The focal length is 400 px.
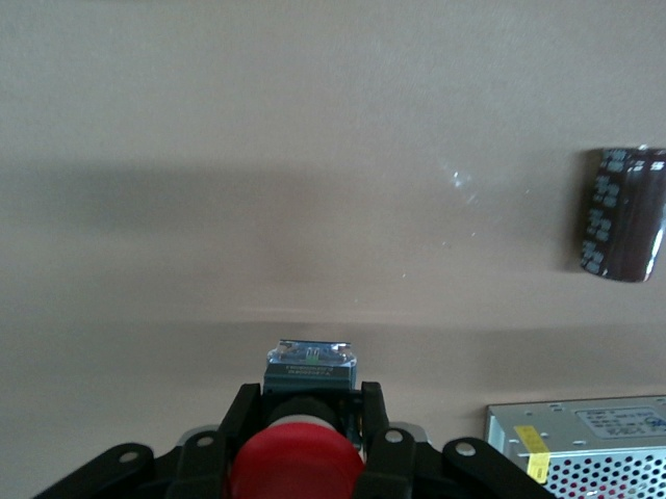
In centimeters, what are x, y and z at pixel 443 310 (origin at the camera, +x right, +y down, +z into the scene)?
(5.8, 3.0, 21.6)

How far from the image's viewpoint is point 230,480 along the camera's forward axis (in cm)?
10.7

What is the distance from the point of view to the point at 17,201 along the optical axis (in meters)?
0.188

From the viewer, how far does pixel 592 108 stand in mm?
190

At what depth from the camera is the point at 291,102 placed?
0.598ft

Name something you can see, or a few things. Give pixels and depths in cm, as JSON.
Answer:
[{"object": "red button", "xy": [297, 462], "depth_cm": 10.5}]

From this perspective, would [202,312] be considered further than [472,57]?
Yes

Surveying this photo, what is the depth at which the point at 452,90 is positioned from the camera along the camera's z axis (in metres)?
0.184

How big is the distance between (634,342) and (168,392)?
0.865ft

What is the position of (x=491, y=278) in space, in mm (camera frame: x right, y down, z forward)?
(82, 13, 212)

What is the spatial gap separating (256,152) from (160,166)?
0.045 meters

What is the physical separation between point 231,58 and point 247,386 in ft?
0.457

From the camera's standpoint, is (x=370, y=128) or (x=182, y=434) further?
(x=182, y=434)

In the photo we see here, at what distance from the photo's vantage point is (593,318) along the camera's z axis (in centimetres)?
22.2

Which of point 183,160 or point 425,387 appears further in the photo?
point 425,387

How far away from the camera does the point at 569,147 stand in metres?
0.194

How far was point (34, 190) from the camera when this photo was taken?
0.615 ft

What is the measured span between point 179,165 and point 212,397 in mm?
127
